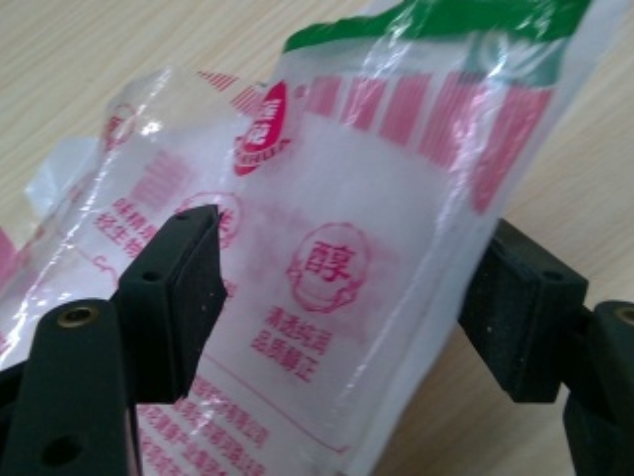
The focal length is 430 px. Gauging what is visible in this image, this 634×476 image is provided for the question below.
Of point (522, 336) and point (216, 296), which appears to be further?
point (216, 296)

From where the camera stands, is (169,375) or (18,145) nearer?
(169,375)

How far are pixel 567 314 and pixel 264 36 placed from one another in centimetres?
16.6

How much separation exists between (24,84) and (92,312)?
0.214 metres

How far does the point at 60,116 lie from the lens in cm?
20.0

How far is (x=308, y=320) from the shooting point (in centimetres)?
9.6

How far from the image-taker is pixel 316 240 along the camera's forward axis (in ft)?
0.326

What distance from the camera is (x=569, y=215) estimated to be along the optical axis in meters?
0.120

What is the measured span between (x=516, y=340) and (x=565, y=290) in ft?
0.038

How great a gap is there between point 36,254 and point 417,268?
0.148 metres

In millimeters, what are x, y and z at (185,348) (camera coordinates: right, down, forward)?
(-23, 19, 75)

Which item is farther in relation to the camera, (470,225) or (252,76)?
(252,76)

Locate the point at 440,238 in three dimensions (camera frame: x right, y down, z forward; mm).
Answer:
(23, 0, 80)

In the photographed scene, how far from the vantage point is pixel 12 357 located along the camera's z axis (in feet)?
0.449

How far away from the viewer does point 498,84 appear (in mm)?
86

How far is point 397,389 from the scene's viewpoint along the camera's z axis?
86 mm

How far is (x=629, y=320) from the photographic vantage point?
0.213 feet
